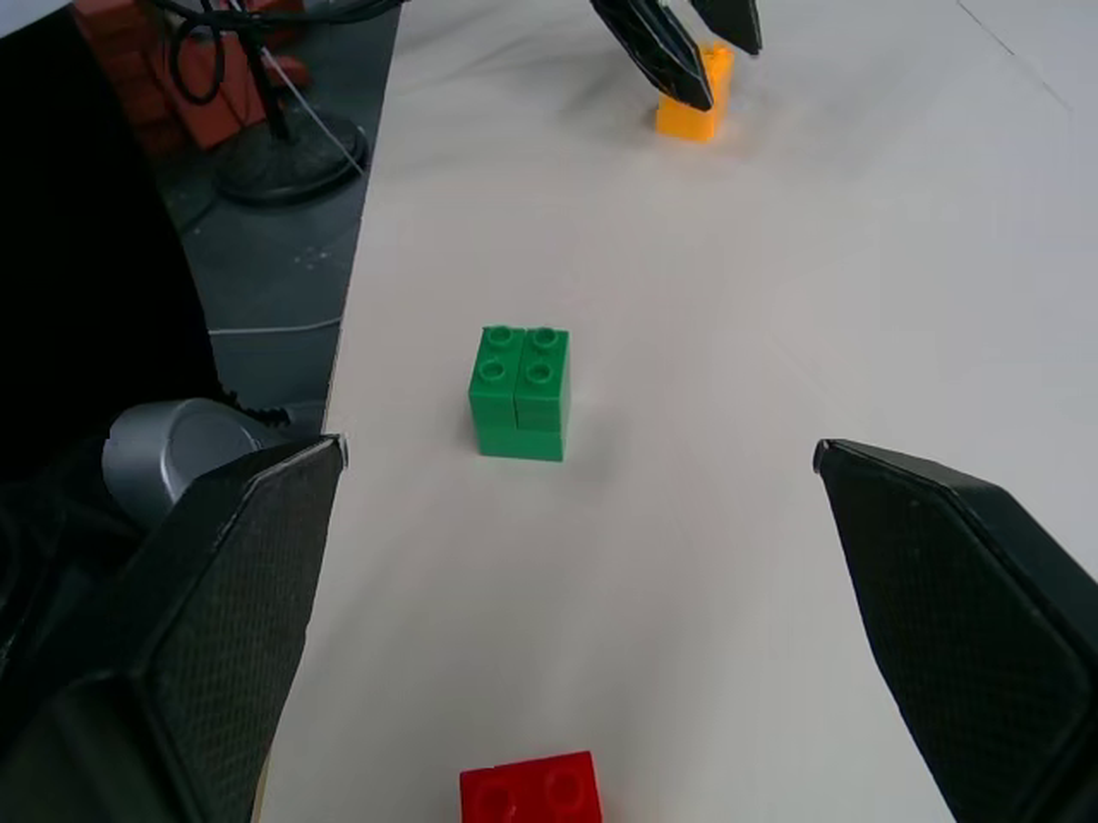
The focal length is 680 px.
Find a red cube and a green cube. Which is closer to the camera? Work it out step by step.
Red cube: at (534, 791), depth ≈ 13.7 cm
Green cube: at (520, 395), depth ≈ 20.9 cm
Comparison: 13.7 < 20.9
Closer: red cube
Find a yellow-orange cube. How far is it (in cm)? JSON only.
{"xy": [687, 119], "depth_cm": 34.1}
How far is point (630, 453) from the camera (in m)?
0.24
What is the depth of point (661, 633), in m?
0.20
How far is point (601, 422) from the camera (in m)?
0.25
